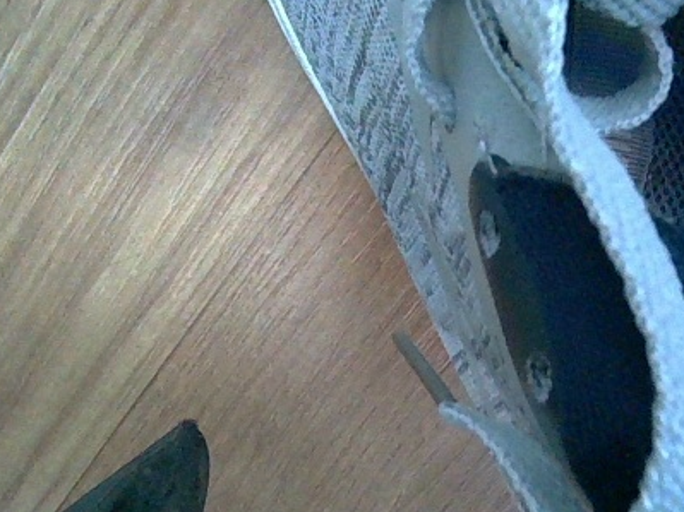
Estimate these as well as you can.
Question: Estimate the camera's range to point (302, 144). Reply in plain English.
Answer: The camera is 16.8cm from point (302, 144).

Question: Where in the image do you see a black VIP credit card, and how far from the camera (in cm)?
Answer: I can't tell, because I don't see any black VIP credit card.

Question: does point (146, 117) sit further than 7cm away from the lens
Reply YES or NO.
Answer: YES

